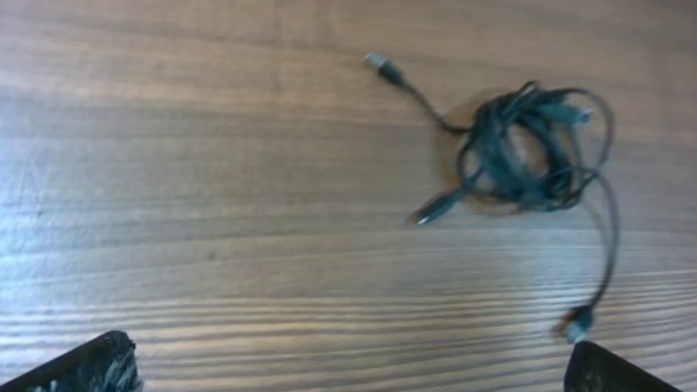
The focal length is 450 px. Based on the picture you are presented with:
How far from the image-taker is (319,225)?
29.4cm

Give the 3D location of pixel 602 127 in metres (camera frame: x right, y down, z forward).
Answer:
(0.222, -0.060, 0.389)

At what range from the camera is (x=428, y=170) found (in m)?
0.33

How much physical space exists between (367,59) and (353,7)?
0.140 feet

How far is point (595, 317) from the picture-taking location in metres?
0.34

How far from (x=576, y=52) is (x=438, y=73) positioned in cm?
14.8

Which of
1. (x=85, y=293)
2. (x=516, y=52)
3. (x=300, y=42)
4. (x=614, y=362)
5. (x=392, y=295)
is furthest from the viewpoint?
(x=516, y=52)

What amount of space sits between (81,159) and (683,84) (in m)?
0.52

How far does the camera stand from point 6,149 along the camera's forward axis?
25.0 centimetres

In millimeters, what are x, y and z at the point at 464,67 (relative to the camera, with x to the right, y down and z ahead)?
(93, -102, 359)

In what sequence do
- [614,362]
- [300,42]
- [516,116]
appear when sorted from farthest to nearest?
[516,116]
[300,42]
[614,362]

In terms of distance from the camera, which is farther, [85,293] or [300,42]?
[300,42]

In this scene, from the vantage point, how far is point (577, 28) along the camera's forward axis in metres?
0.41

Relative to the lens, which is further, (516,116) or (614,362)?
(516,116)

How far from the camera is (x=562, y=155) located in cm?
36.3

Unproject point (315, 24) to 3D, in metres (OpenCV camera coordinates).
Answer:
(-0.023, -0.124, 0.327)

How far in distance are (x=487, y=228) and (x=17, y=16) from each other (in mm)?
330

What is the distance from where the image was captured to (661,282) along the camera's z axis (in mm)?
370

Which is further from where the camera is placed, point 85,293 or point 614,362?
point 85,293

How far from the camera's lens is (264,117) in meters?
0.30

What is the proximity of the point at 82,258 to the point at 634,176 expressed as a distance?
42.2 cm

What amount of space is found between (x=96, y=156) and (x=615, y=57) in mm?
436

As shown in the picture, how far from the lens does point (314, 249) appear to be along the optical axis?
0.948 feet
